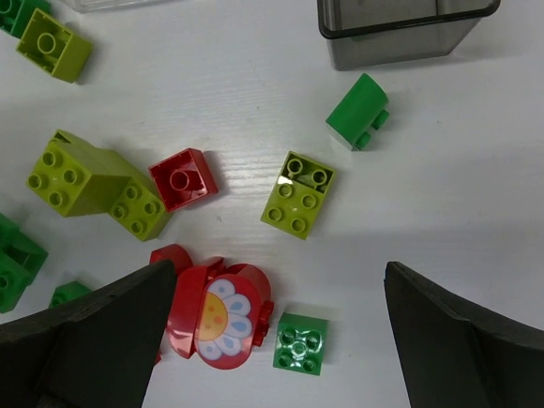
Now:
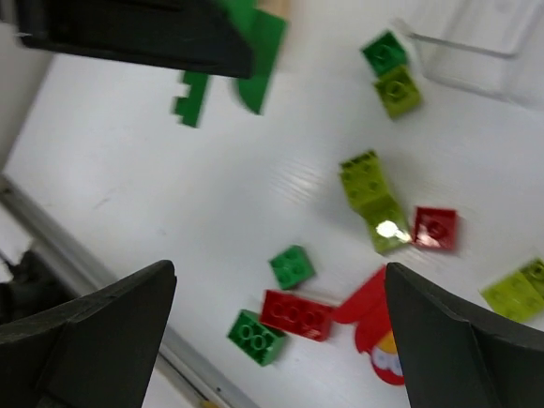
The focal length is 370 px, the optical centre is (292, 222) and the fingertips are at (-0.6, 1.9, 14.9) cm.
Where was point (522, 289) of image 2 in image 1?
[291, 192]
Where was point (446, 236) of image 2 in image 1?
[201, 180]
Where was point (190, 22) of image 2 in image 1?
out of view
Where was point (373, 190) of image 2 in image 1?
[73, 182]
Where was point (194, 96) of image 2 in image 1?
out of view
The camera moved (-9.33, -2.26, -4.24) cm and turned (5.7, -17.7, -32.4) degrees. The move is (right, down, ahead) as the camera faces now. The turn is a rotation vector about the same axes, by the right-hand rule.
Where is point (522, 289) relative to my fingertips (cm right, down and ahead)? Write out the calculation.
Same point in image 1: (291, 192)
Lens distortion: small
Without the rotation = (291, 192) rotated by (-5.7, 17.7, 32.4) degrees = (410, 264)
Disparity in x = 410 - 522 = -112 px
Pixels from centre = 410 - 292 = 118 px
Depth = (focal length * move right - pixels from centre * move ahead) / disparity = (370 * (-9.33) - 118 * (-4.24)) / (-112) = (-3452.1 - (-500.32)) / (-112) = -2951.78 / (-112) = 26.4 cm
Right of the camera ~ 16.7 cm
Down from the camera ~ 4.8 cm
Offset = (right, down, depth) - fingertips = (16.7, 4.8, 26.4) - (-0.6, 1.9, 14.9) = (17.3, 2.9, 11.5) cm
Is that point where the fingertips would close? no
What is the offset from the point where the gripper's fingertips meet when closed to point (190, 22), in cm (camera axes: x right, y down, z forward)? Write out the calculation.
Same point in image 1: out of view, so can't triangulate
Depth ~ 15.1 cm
Right of the camera = (x - centre x) * depth / focal length = (190 - 292) * 15.1 / 370 = -4.2 cm
Down from the camera = (y - centre y) * depth / focal length = (22 - 222) * 15.1 / 370 = -8.2 cm
Offset = (right, down, depth) - fingertips = (-4.2, -8.2, 15.1) - (-0.6, 1.9, 14.9) = (-3.6, -10.1, 0.2) cm
Is that point where the fingertips would close? no
